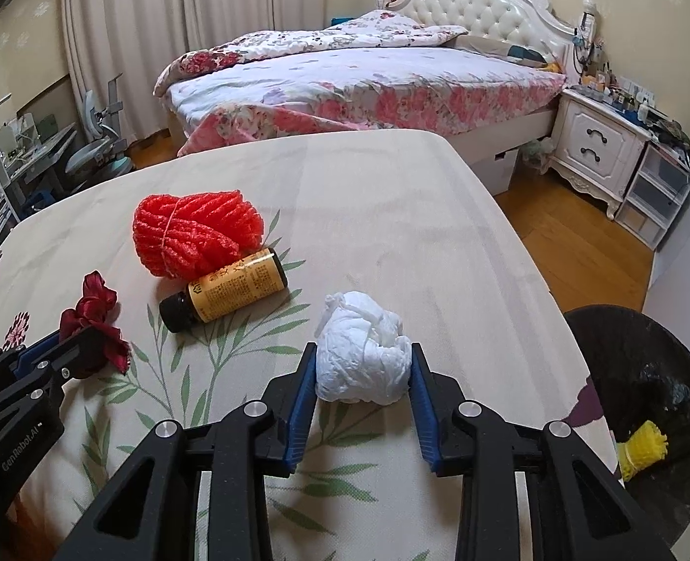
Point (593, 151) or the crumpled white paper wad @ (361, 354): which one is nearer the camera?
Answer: the crumpled white paper wad @ (361, 354)
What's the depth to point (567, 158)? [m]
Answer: ~1.221 metres
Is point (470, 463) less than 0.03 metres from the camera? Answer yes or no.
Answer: no
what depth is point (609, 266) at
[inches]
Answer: ~37.8 inches
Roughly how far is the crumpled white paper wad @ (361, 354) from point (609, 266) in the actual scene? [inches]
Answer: ~57.1 inches
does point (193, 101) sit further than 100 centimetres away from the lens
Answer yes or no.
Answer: no
